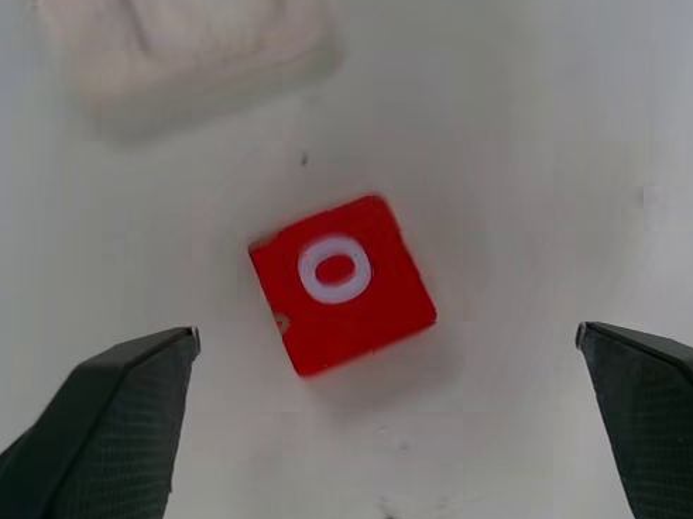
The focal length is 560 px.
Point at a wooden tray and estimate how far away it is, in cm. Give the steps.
Position in the image: (182, 23)
Opposite edges: (52, 47), (338, 47)
Apparent span = 338 - 52 = 286 px
True span ≈ 7.7 cm
Distance from the camera = focal length × true span / apparent span = 560 × 7.7 / 286 = 15.1 cm
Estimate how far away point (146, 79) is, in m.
0.150
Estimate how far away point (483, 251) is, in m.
0.155
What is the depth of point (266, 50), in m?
0.157
